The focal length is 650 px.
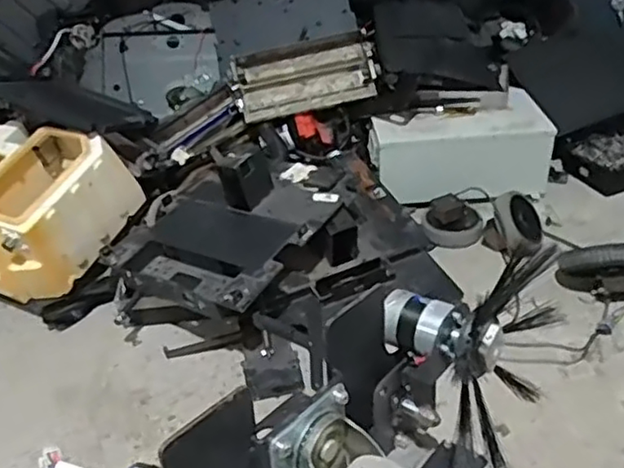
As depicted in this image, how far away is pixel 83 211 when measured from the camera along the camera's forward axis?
58.06 inches

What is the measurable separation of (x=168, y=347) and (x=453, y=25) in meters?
1.15

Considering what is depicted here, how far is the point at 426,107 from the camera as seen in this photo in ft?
5.48

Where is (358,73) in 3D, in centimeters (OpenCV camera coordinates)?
(12.4, -43.0, 174.7)

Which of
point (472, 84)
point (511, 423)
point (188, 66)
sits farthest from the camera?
point (188, 66)

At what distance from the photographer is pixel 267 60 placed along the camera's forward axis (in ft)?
5.92

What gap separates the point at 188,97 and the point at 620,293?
1.20 metres

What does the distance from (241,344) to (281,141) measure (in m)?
0.65

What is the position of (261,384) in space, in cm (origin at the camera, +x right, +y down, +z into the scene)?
(-9.7, 28.8, 123.7)

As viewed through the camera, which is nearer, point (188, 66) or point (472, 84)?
point (472, 84)

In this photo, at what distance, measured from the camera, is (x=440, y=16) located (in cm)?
178.9

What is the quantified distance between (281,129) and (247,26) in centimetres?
33.2

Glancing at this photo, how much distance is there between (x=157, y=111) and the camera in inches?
71.93

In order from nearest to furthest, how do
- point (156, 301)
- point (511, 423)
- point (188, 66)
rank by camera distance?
point (511, 423)
point (156, 301)
point (188, 66)

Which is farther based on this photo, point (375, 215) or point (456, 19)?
point (456, 19)

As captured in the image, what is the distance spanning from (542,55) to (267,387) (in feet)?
4.34

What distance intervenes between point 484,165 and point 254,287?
736 mm

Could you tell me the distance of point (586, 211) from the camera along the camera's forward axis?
1663 mm

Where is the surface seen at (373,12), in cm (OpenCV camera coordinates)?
(17.2, -61.7, 181.7)

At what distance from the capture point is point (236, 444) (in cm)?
48.3

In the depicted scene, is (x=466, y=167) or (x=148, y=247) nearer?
(x=148, y=247)

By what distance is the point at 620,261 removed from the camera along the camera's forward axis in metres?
1.34

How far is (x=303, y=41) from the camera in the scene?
71.07 inches
